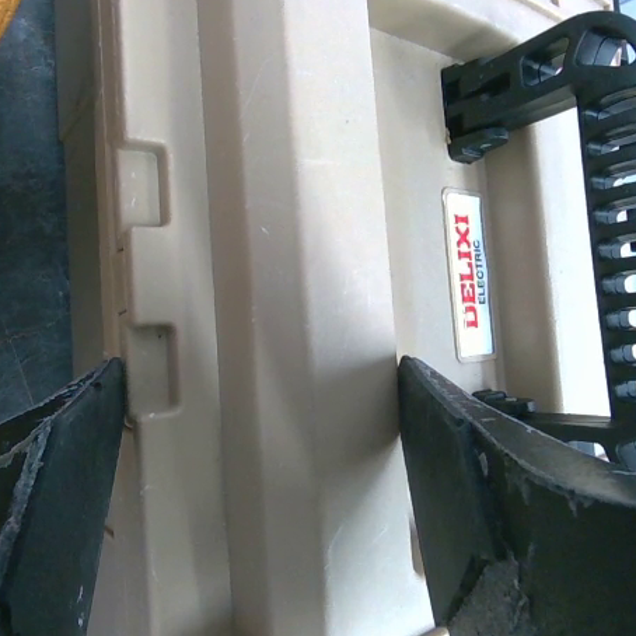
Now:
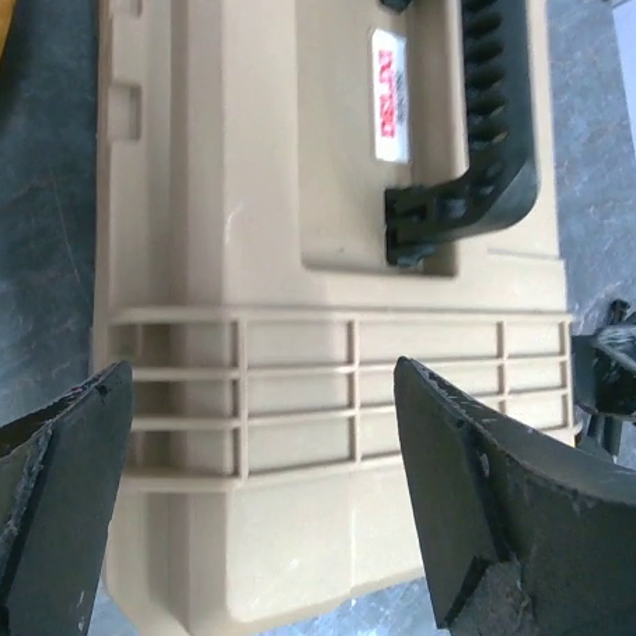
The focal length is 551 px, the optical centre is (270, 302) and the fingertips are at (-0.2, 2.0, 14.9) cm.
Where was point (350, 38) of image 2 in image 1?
[423, 203]
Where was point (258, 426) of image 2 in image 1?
out of view
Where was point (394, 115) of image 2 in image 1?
[476, 298]
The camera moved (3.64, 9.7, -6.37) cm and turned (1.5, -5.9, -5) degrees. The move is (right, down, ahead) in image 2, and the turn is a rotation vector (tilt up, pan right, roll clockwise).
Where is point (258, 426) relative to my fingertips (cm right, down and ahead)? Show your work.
Same point in image 1: out of view, so can't triangulate
Estimated depth ~ 18.5 cm
Right of the camera = (x - centre x) * depth / focal length = (258 - 270) * 18.5 / 551 = -0.4 cm
Down from the camera = (y - centre y) * depth / focal length = (426 - 302) * 18.5 / 551 = 4.2 cm
From the fingertips = (right, down, depth) - fingertips = (-0.4, 4.2, 18.5) - (-0.2, 2.0, 14.9) = (-0.2, 2.2, 3.6) cm
Would the fingertips close on that exact spot? no
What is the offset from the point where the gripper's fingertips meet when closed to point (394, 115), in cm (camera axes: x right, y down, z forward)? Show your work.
Same point in image 1: (476, 298)
Lens distortion: small
With the camera's turn undone = (476, 298) rotated by (-1.5, 5.9, 5) degrees = (542, 334)
Disparity in y = 334 - 115 = 219 px
Pixels from centre = 334 - 302 = 32 px
Depth = (focal length * move down - pixels from centre * move ahead) / disparity = (551 * 9.7 - 32 * (-6.37)) / 219 = (5344.7 - (-203.84)) / 219 = 5548.54 / 219 = 25.3 cm
Right of the camera = (x - centre x) * depth / focal length = (394 - 270) * 25.3 / 551 = 5.7 cm
Down from the camera = (y - centre y) * depth / focal length = (115 - 302) * 25.3 / 551 = -8.6 cm
From the fingertips = (right, down, depth) - fingertips = (5.7, -8.6, 25.3) - (-0.2, 2.0, 14.9) = (5.9, -10.6, 10.4) cm
Would the fingertips close on that exact spot? no
